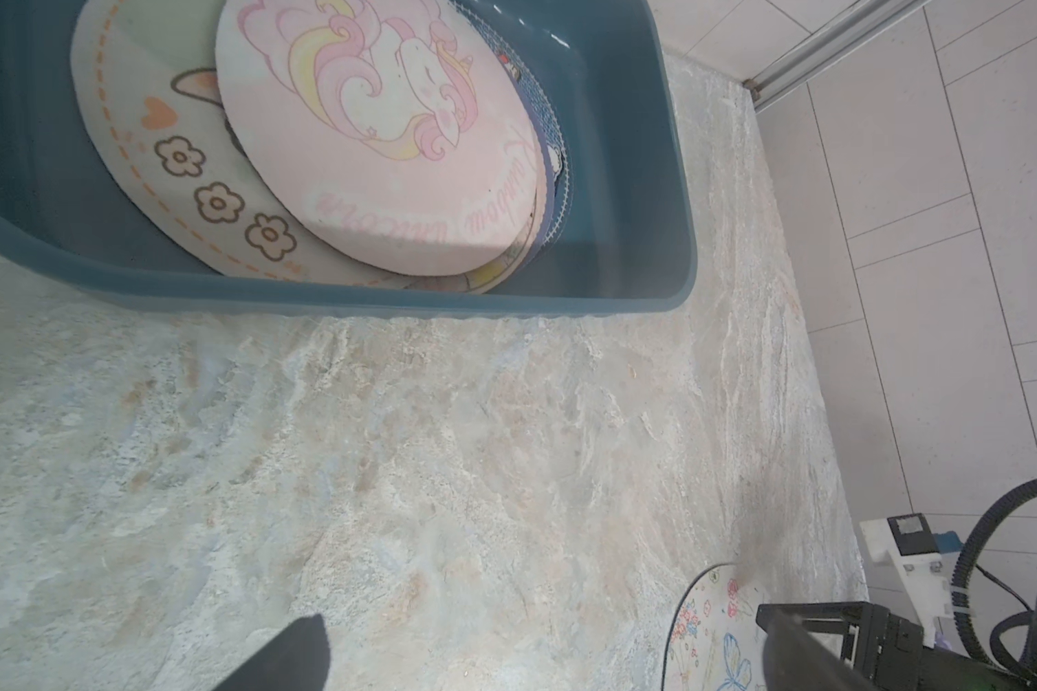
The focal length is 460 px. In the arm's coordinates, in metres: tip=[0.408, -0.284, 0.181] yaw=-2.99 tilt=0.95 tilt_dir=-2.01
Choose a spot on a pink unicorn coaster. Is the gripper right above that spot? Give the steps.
Pink unicorn coaster: pixel (370, 114)
Going straight down, the gripper lands at: (343, 553)
Gap right in the picture ≈ -0.016 m (measured in the arm's xy plane; from this camera angle, the point appears right of the landing spot)
Gap up in the picture ≈ 0.210 m
Picture right, in the arm's axes = (cos(yaw), sin(yaw)) = (cos(-2.99), sin(-2.99)) = (-0.989, -0.151)
Picture up, in the arm's axes = (-sin(yaw), cos(yaw)) = (0.151, -0.989)
Move = gap right × picture right + gap up × picture up = -0.016 × (-0.989, -0.151) + 0.210 × (0.151, -0.989) = (0.048, -0.205) m
Target = tip + move = (0.408, -0.284) + (0.048, -0.205) = (0.456, -0.489) m
Length of the move = √(0.048² + (-0.205)²) = 0.211 m
Lined up (within 0.02 m)? 0.211 ≥ 0.02, so no
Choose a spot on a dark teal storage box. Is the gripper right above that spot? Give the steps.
Dark teal storage box: pixel (681, 223)
Going straight down, the gripper lands at: (343, 553)
Gap right in the picture ≈ 0.182 m
Gap up in the picture ≈ 0.196 m
Picture right, in the arm's axes = (cos(yaw), sin(yaw)) = (cos(-2.99), sin(-2.99)) = (-0.989, -0.151)
Picture up, in the arm's axes = (-sin(yaw), cos(yaw)) = (0.151, -0.989)
Move = gap right × picture right + gap up × picture up = 0.182 × (-0.989, -0.151) + 0.196 × (0.151, -0.989) = (-0.150, -0.221) m
Target = tip + move = (0.408, -0.284) + (-0.150, -0.221) = (0.258, -0.505) m
Length of the move = √((-0.150)² + (-0.221)²) = 0.267 m
Lined up (within 0.02 m)? 0.267 ≥ 0.02, so no
